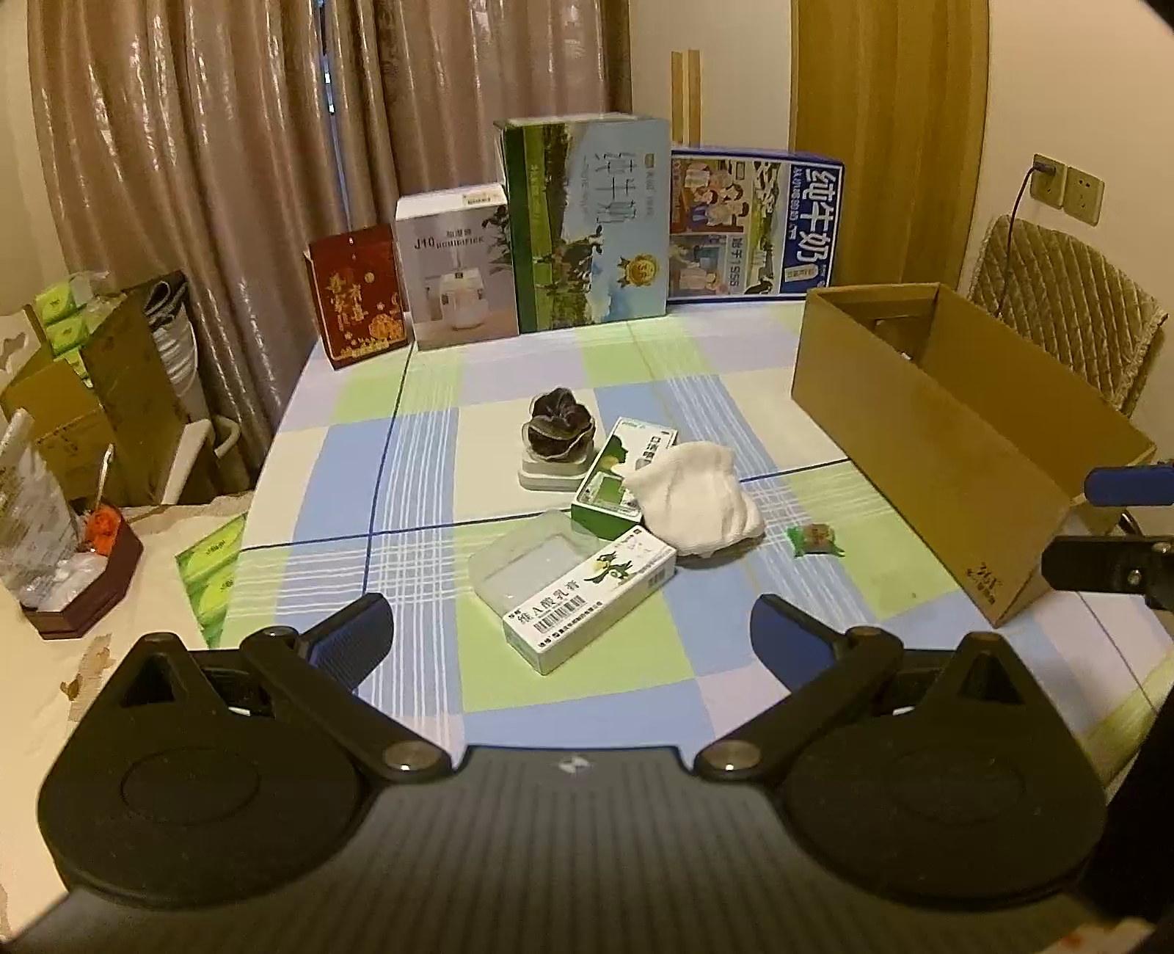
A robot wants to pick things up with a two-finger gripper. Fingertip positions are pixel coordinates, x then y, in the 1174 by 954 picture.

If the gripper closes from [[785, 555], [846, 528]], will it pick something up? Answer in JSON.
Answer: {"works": true}

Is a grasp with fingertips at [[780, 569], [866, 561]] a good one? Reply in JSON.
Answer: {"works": false, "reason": "misses"}

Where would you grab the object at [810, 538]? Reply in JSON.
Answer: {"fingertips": [[784, 545], [848, 536]]}

